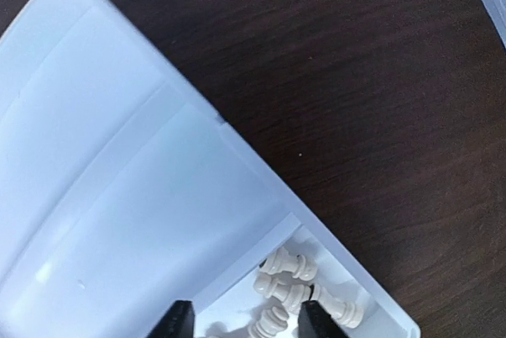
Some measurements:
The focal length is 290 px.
The white plastic tray at pixel [121, 203] within 20 centimeters of the fingers' ends? Answer yes or no. Yes
